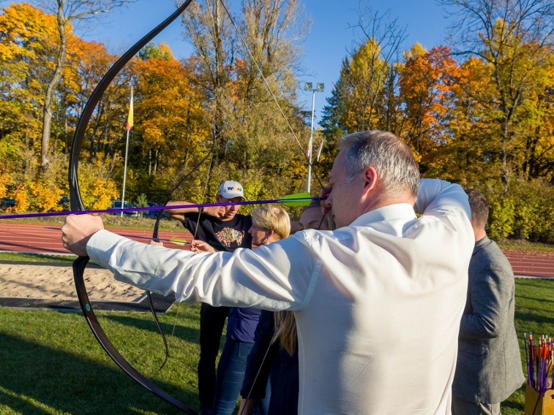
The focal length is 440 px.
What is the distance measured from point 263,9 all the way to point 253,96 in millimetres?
9072

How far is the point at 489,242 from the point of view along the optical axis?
2.43m

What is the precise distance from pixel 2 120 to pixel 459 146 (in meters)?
26.8

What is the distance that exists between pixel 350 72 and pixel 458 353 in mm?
17965

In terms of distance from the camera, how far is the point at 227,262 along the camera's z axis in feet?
3.62

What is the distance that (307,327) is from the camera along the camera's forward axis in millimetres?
1137

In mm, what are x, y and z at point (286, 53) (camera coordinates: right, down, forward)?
(118, -1890, 5370)

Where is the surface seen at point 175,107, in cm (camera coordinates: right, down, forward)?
(-457, -453, 1978)

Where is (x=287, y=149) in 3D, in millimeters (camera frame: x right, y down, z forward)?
(423, -2225, 16745)

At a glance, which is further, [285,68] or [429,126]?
[429,126]

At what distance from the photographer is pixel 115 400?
3686mm

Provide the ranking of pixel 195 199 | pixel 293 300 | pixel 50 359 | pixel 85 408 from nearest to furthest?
pixel 293 300, pixel 85 408, pixel 50 359, pixel 195 199

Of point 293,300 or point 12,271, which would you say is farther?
point 12,271

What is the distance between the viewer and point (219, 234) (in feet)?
14.1

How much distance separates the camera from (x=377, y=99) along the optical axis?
841 inches

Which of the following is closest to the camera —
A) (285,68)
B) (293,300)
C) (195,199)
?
(293,300)

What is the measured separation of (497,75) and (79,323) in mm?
24151

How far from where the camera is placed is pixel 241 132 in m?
10.9

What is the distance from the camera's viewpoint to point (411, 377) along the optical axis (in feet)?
3.78

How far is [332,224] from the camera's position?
2.19 meters

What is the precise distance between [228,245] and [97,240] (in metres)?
3.06

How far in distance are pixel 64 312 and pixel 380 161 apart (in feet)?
19.4

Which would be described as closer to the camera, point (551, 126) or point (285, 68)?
point (285, 68)
